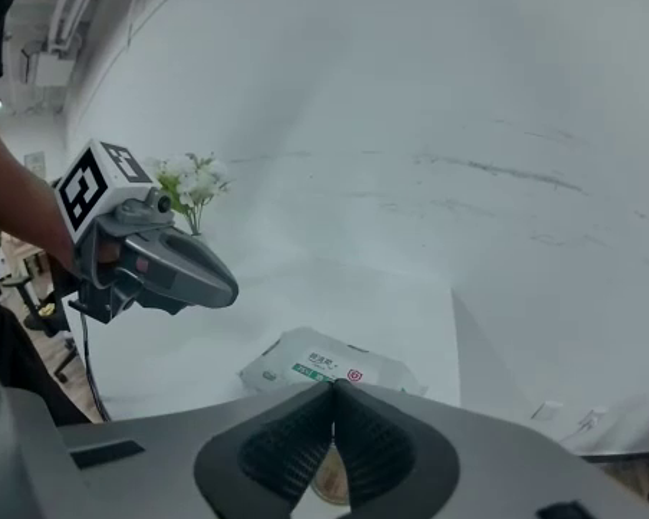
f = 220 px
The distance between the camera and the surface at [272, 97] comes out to 60.7 cm.
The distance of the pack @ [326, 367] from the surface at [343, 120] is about 59.6 cm.
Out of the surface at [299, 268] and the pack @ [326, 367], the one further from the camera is the surface at [299, 268].
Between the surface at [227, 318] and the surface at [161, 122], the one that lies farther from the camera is the surface at [161, 122].
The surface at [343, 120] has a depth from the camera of 54.4 cm.
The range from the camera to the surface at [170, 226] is 21.9 cm.
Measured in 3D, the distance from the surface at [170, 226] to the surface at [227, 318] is 25.6 cm.
